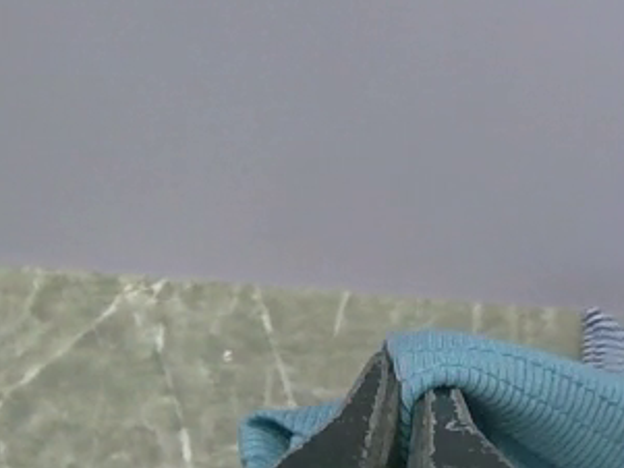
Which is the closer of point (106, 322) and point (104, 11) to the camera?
point (104, 11)

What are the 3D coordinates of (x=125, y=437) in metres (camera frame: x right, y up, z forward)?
(-0.144, -0.160, 0.657)

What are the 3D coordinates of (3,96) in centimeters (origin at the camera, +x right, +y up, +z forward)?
(-22.5, 10.1, 65.0)

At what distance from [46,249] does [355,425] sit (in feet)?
2.27

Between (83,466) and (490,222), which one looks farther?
(490,222)

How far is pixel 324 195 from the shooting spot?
74.7cm

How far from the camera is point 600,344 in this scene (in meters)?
0.87

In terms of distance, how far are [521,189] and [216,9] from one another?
0.33 m

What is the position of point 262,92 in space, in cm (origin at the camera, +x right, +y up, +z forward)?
(-3.7, 11.2, 66.6)

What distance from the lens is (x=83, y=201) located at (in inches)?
28.52

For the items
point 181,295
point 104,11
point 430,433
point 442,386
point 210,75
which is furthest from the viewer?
point 181,295

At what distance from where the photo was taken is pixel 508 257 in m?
0.83

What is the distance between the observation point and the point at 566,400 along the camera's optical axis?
136 millimetres

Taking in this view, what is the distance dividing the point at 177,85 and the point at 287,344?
0.26 m

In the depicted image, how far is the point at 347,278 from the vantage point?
2.707ft

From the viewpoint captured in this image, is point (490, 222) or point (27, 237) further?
point (490, 222)

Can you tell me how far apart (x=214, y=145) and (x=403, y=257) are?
0.750ft

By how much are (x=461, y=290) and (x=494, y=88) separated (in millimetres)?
260

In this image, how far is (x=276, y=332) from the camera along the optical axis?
773 millimetres

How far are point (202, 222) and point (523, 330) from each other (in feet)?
1.18

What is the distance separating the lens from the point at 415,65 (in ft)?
2.17

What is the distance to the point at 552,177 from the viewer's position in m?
0.76

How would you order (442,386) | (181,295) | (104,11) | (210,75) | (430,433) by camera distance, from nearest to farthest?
1. (430,433)
2. (442,386)
3. (104,11)
4. (210,75)
5. (181,295)
